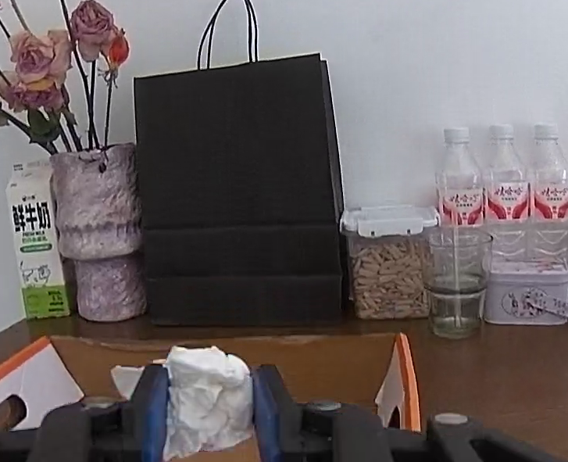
Range to point (205, 433)?

Approximately 127mm.

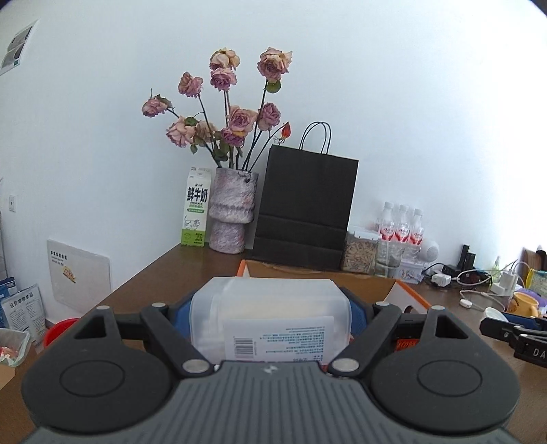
Range to point (81, 147)?

Approximately 784mm.

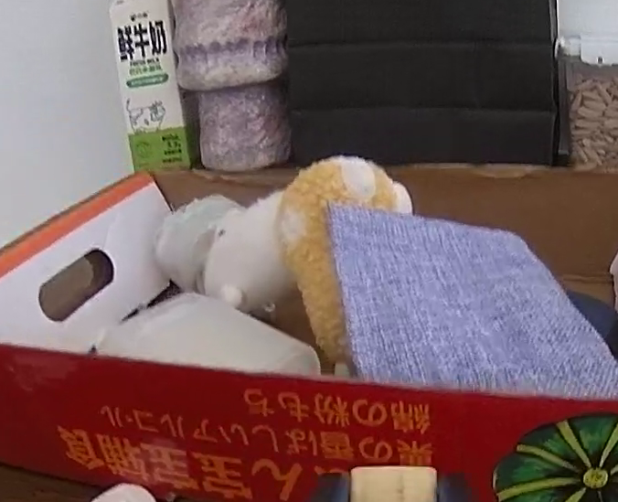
Range to point (130, 30)?

Approximately 724mm.

